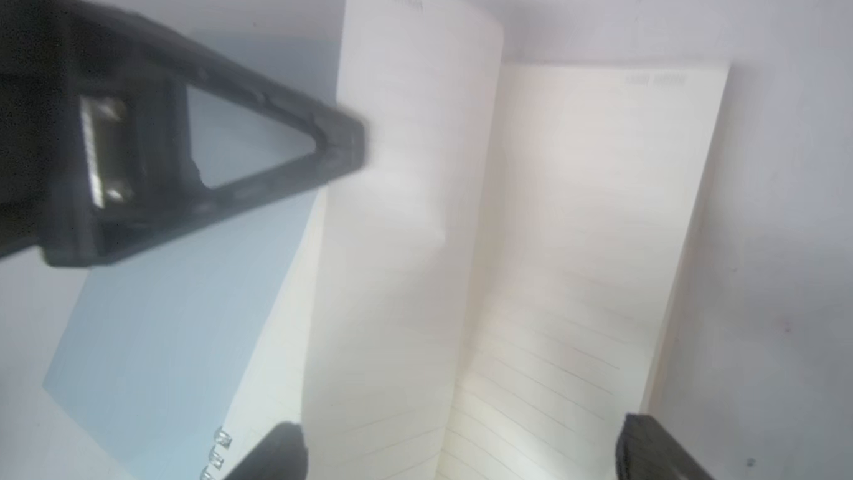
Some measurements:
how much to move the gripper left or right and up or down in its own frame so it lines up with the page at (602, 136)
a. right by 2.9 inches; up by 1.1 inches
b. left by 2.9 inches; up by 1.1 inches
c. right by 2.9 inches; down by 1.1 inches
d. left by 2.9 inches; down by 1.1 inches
a. right by 2.9 inches; up by 1.1 inches

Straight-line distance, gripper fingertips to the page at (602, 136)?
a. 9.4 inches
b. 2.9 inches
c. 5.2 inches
c. 5.2 inches

